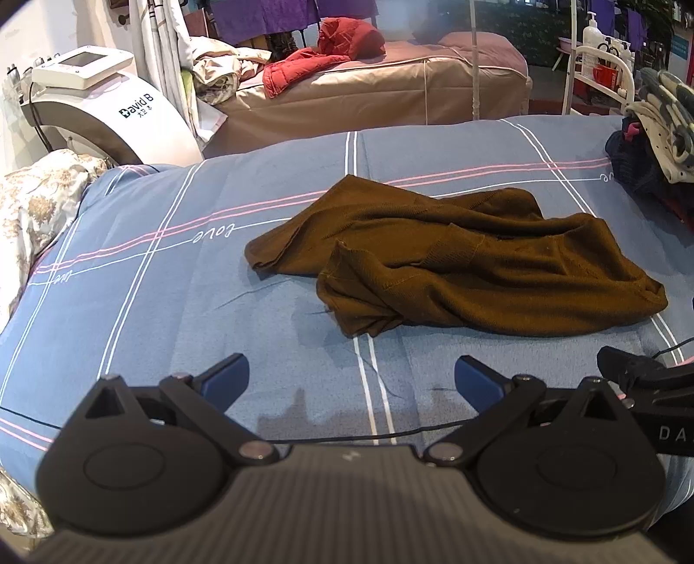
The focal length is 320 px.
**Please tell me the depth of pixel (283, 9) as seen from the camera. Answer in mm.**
1432

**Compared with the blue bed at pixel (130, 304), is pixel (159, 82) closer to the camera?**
no

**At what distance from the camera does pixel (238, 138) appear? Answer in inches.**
47.7

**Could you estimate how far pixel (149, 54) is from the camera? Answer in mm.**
835

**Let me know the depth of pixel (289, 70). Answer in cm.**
105.3

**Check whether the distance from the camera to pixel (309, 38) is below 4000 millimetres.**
yes

